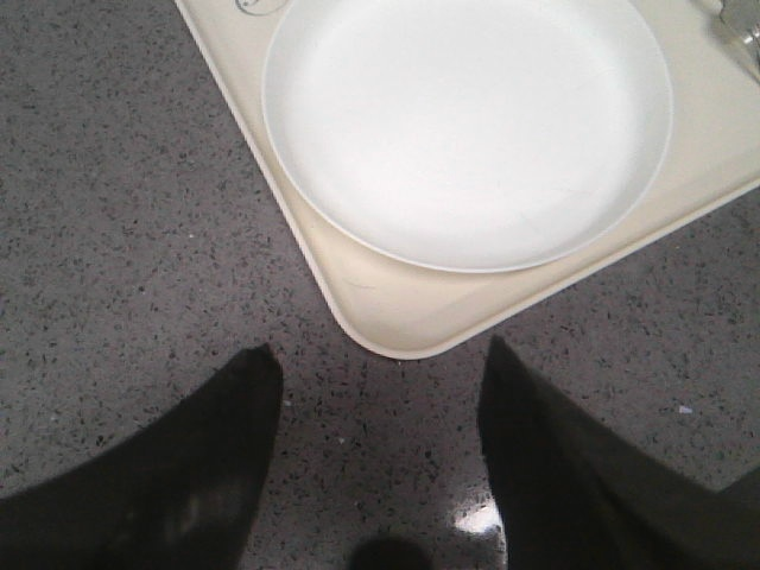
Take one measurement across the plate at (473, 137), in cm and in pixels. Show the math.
Physical size ≈ 17.8 cm
Edge pixels: (268, 135), (669, 135)
Apparent size = 669 - 268 = 401 px
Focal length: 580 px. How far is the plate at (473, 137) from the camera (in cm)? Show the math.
Distance = focal length * physical size / apparent size = 580 * 17.8 / 401 = 25.7 cm
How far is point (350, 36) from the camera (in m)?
0.298
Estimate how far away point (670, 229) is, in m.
0.253
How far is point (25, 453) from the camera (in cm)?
22.7
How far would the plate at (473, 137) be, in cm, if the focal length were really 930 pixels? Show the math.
Distance = focal length * physical size / apparent size = 930 * 17.8 / 401 = 41.3 cm
